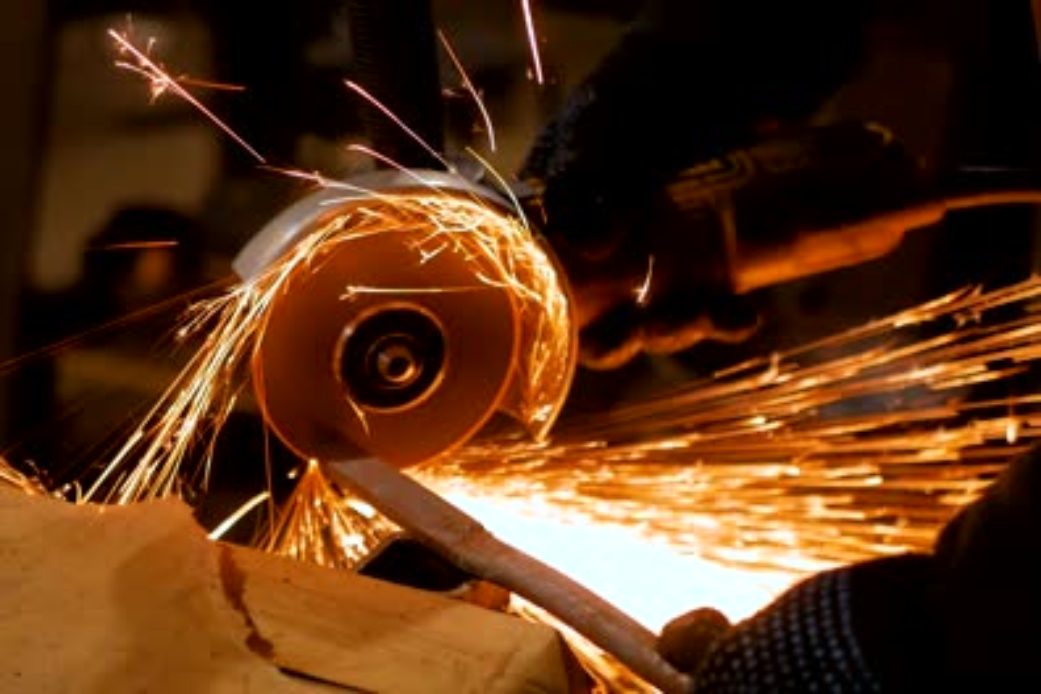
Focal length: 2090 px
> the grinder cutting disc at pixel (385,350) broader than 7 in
Nope.
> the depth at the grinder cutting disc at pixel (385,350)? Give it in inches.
37.6
